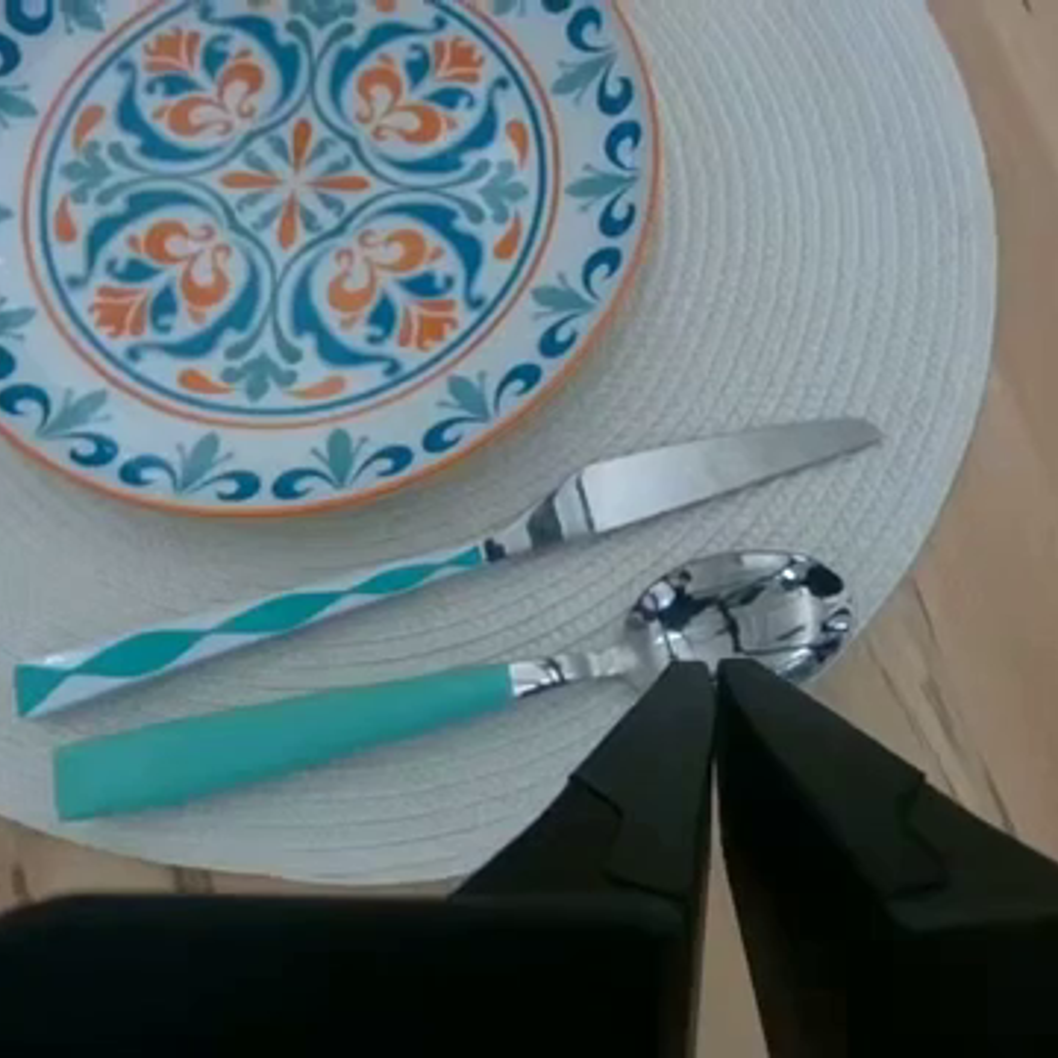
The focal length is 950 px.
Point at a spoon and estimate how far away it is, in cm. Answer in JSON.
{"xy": [750, 603], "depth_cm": 22.8}
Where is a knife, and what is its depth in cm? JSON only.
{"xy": [653, 483], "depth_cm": 24.8}
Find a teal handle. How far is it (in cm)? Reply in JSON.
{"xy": [157, 765], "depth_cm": 22.2}
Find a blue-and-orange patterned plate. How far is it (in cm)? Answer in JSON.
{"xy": [274, 210], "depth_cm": 26.4}
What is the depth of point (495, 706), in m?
0.23
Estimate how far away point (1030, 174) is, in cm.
27.5
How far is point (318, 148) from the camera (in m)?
0.27
